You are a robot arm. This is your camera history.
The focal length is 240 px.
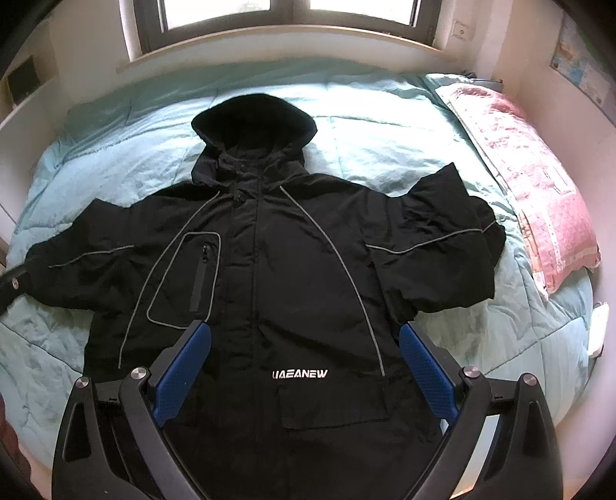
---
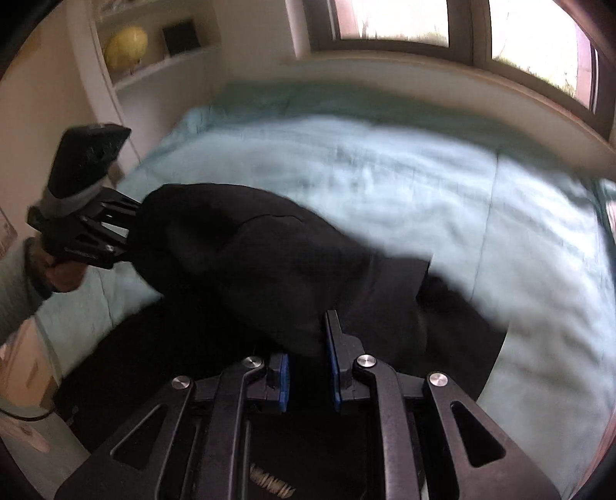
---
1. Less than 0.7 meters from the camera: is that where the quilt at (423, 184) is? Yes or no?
yes
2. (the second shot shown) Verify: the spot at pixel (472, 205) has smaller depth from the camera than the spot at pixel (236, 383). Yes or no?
no
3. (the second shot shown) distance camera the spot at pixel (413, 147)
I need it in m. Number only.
0.534
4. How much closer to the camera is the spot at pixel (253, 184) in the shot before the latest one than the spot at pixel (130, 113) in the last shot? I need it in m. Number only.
0.203
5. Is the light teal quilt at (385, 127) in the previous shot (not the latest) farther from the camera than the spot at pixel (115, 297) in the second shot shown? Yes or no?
yes
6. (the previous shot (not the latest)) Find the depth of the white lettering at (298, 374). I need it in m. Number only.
0.258
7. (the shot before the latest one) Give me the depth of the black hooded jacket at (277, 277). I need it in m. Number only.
0.333
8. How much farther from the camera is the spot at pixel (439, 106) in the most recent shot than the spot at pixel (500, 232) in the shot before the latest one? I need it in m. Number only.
0.165
